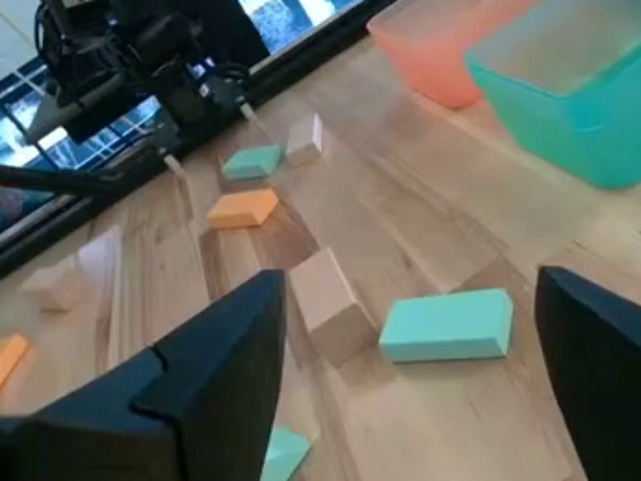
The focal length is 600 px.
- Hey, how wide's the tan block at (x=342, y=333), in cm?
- I'd put it at 3.0 centimetres.
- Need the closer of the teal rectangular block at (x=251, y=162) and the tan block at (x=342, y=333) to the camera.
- The closer one is the tan block.
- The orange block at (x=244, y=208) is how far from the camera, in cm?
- 50.3 centimetres from the camera.
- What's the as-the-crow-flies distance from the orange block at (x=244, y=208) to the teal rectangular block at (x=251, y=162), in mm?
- approx 88 millimetres
